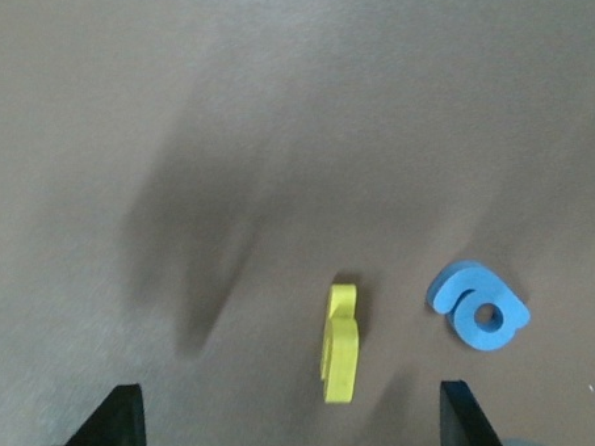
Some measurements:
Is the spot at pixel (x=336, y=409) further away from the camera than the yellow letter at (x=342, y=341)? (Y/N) Y
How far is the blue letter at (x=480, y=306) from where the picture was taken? 17.9 cm
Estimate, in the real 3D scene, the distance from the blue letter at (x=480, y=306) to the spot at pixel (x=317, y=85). 9.6 cm
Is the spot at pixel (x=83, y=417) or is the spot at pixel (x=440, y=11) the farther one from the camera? the spot at pixel (x=83, y=417)
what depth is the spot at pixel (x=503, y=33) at 16.0 cm
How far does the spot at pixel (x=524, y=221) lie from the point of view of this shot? 17.4 cm
